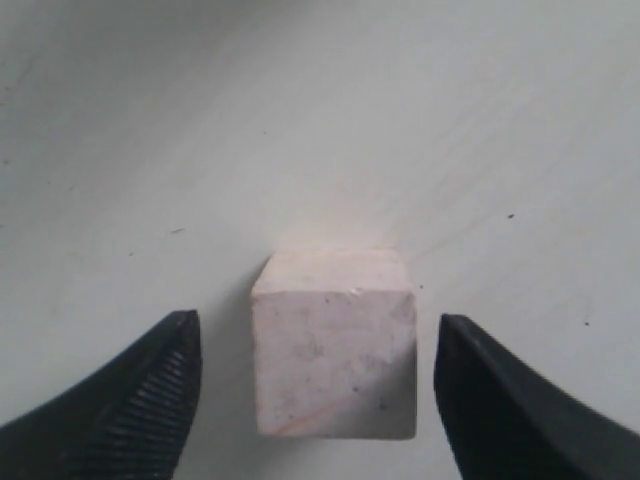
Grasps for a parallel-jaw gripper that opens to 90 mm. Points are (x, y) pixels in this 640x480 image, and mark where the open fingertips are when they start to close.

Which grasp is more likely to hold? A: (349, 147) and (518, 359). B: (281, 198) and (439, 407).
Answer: B

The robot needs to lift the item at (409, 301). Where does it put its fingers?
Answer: [[233, 320], [445, 318]]

